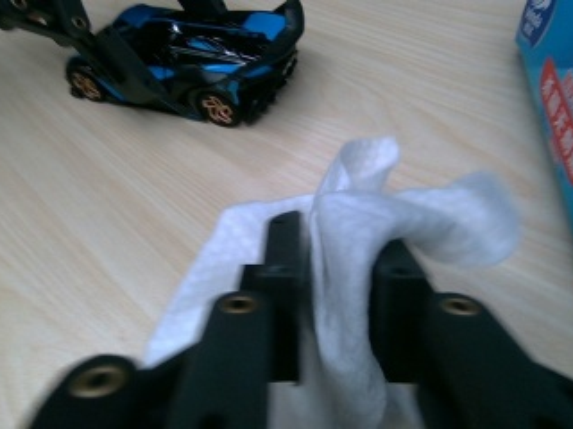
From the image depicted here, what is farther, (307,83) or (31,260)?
(307,83)

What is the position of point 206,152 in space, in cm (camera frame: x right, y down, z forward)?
(-3.9, -3.0, 19.2)

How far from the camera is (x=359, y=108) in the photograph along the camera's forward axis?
0.196 meters

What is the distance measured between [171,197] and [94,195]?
40mm

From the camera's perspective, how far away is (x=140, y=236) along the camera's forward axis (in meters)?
0.166

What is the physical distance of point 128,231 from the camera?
16.9cm

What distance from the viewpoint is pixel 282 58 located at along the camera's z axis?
186mm

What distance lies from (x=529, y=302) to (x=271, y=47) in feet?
0.505

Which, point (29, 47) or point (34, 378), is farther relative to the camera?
point (29, 47)

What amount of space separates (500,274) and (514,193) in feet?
0.124

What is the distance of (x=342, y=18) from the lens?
24.9 centimetres

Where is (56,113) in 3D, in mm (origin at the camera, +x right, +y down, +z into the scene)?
(-137, -60, 230)

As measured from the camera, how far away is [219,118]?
198 millimetres

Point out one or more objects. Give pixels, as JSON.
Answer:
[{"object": "crumpled white wet wipe", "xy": [437, 222]}]

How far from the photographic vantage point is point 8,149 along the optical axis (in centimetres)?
21.6

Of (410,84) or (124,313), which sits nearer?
(124,313)

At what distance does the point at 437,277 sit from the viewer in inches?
4.90

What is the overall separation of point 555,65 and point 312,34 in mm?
141
